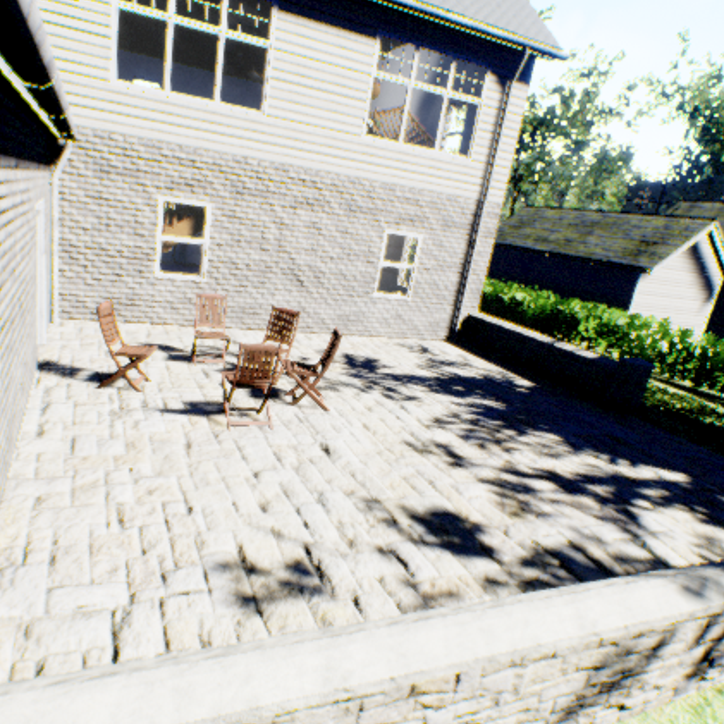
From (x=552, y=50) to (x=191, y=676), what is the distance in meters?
14.4

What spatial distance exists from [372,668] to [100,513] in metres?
3.11

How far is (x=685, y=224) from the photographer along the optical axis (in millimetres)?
24866

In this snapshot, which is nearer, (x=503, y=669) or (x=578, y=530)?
(x=503, y=669)

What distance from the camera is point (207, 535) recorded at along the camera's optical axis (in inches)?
178

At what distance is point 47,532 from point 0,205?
2.65 meters

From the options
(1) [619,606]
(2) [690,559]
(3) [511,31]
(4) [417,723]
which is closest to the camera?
(4) [417,723]

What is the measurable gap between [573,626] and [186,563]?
276 centimetres

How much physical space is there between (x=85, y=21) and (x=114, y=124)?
160 cm

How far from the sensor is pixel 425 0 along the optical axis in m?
11.6

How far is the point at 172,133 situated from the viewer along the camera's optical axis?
10423mm

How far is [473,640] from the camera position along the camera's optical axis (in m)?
2.76

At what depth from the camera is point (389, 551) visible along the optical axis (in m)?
4.80

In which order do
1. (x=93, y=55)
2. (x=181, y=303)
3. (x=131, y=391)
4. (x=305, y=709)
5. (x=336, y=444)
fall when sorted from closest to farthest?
(x=305, y=709)
(x=336, y=444)
(x=131, y=391)
(x=93, y=55)
(x=181, y=303)

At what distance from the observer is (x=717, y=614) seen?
12.0 ft

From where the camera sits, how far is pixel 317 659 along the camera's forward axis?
7.90 ft

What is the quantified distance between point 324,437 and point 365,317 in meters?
6.69

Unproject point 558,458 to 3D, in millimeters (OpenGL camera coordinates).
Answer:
(2677, -1357, -7736)

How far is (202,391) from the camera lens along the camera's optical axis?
7.90 metres

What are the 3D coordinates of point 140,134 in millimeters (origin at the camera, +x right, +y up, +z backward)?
(-4151, 4185, -10191)

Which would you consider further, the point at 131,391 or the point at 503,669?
the point at 131,391

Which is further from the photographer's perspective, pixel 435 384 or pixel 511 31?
pixel 511 31

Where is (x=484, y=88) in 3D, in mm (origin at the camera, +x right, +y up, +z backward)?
(2697, 6109, -12960)
